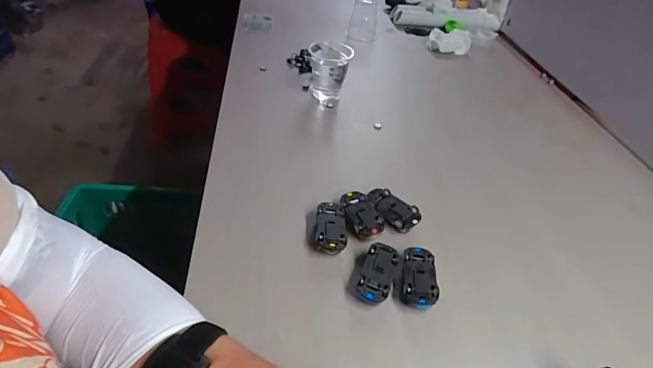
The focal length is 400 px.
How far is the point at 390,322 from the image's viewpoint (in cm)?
35.2

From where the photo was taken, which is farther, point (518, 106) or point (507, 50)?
point (507, 50)

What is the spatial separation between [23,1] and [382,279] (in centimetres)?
267.8

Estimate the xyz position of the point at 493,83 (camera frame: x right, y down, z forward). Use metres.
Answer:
(0.298, -0.179, 0.713)

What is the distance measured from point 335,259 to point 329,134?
0.243 metres

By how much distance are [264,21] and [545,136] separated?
575mm

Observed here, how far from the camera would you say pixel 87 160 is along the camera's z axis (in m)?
1.528

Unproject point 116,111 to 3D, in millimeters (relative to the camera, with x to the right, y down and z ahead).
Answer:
(-887, -308, 1697)

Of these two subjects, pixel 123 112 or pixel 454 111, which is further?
pixel 123 112

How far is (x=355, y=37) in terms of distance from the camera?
2.818ft

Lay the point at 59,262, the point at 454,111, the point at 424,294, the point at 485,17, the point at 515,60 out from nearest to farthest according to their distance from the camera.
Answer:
the point at 59,262 → the point at 424,294 → the point at 454,111 → the point at 515,60 → the point at 485,17

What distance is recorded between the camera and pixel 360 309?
362mm

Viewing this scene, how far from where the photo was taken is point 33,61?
203.6 cm

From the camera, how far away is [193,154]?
1.566 metres

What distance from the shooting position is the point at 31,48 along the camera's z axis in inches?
80.69

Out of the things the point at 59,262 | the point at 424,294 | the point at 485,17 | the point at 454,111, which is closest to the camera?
the point at 59,262

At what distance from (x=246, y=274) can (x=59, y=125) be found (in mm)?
1691

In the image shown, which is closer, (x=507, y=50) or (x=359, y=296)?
(x=359, y=296)

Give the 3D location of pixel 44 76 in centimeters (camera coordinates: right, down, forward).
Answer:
(-138.2, -52.8, 196.4)

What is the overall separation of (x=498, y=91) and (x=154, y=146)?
1343mm

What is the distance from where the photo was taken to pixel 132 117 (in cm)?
167.9

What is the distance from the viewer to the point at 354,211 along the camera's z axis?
1.409 ft

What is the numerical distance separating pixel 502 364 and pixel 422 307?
0.075 m
